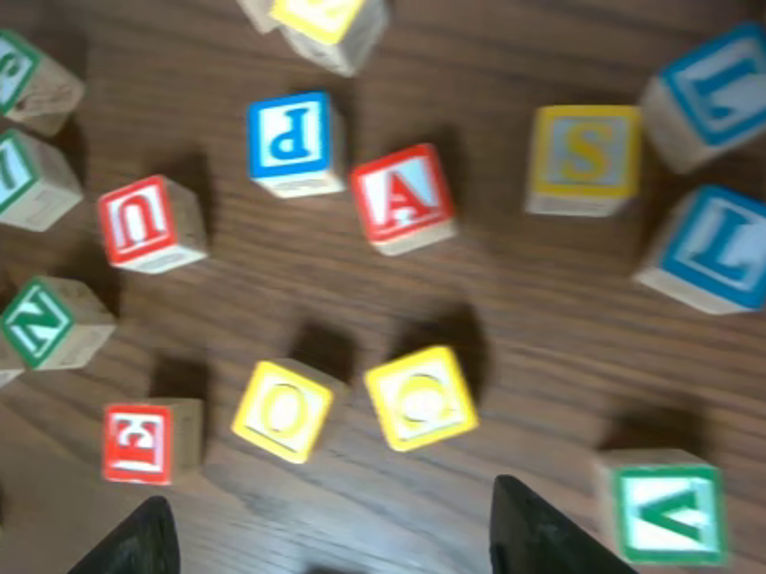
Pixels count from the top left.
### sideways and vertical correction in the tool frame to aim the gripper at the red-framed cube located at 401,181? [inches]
1.1 in right, then 1.2 in up

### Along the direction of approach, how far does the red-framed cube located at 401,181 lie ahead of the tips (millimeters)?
136 mm

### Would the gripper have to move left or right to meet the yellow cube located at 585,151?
right

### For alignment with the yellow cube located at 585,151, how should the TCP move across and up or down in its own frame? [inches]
3.4 in right, then 1.7 in up

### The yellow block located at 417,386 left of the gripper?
no

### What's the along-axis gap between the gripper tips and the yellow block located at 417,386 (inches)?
4.0 in

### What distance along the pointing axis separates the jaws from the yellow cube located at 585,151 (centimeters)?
12.5 cm

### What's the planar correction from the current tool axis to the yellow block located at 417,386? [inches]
1.3 in right, then 1.3 in down

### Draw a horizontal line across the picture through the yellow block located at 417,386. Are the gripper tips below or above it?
below

